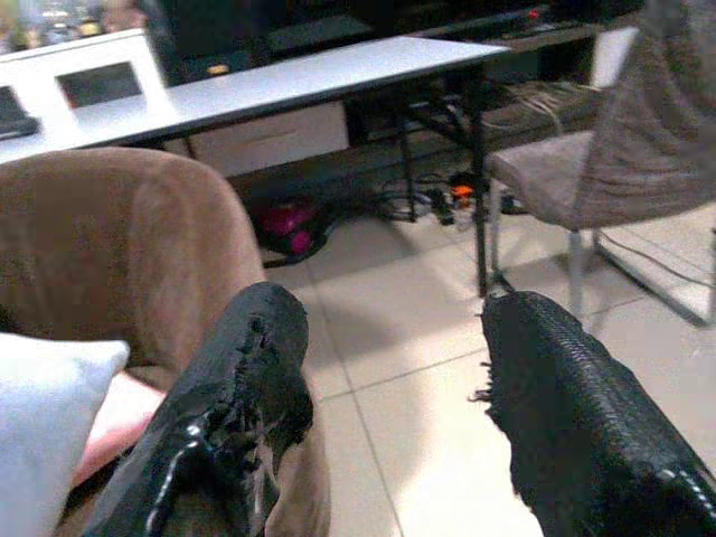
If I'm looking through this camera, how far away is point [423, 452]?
39.6 in

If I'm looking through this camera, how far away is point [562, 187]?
41.2 in

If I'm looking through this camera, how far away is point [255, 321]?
3.1 in

